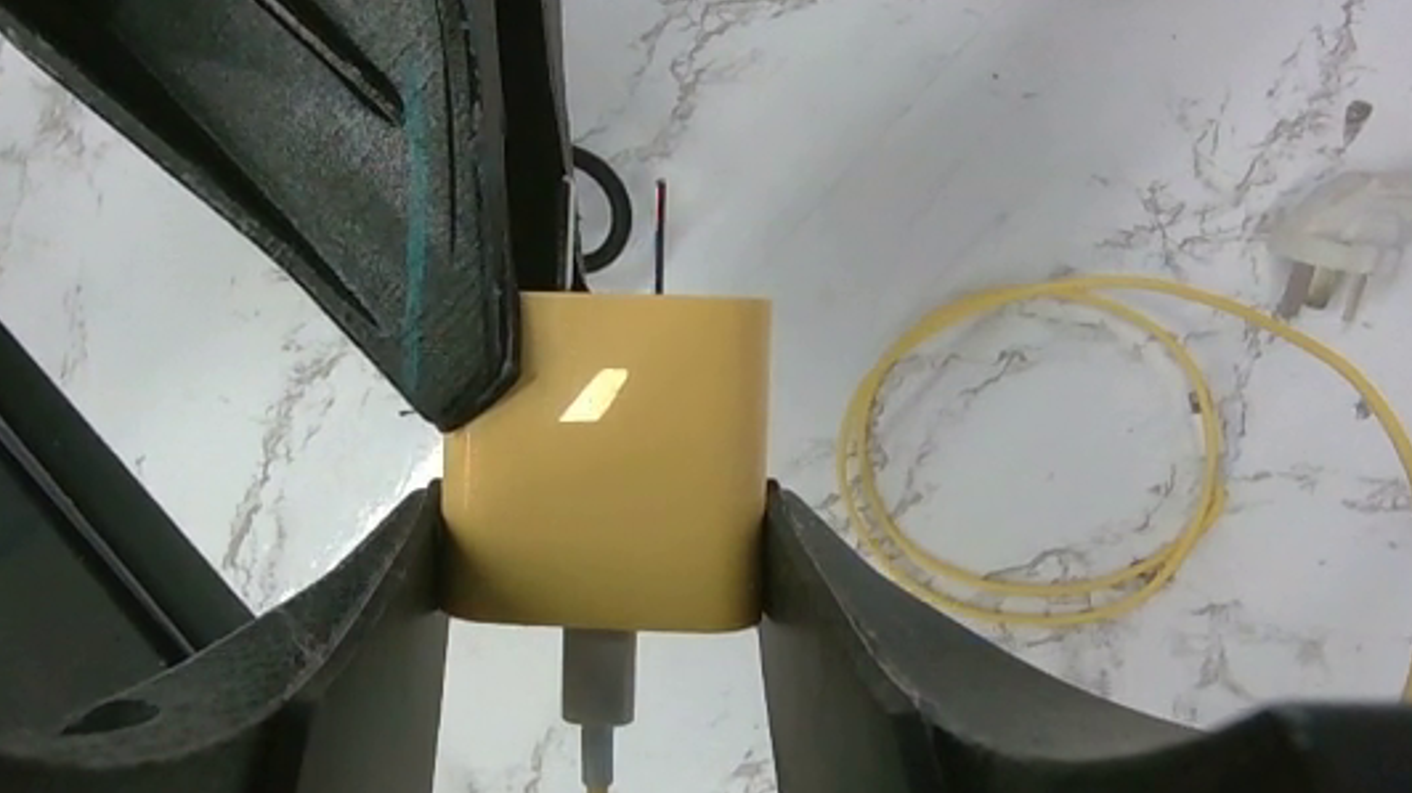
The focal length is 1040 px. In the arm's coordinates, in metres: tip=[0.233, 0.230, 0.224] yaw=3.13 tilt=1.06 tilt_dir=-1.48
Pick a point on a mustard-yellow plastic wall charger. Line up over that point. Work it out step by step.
Mustard-yellow plastic wall charger: pixel (603, 494)
Where the gripper would land: (605, 515)
Offset right in the image ~ 0.004 m
Offset up in the image ~ 0.001 m
Image right, in the arm's axes = (cos(yaw), sin(yaw)) = (cos(3.13), sin(3.13)) = (-1.000, 0.012)
Image up, in the arm's axes = (-sin(yaw), cos(yaw)) = (-0.012, -1.000)
Move = offset right * image right + offset up * image up = 0.004 * (-1.000, 0.012) + 0.001 * (-0.012, -1.000) = (-0.004, -0.001) m
Goal = tip + move = (0.233, 0.230) + (-0.004, -0.001) = (0.229, 0.229) m
Length of the move = sqrt((-0.004)**2 + (-0.001)**2) = 0.004 m
Lined up already (within 0.02 m)? 0.004 < 0.02, so yes
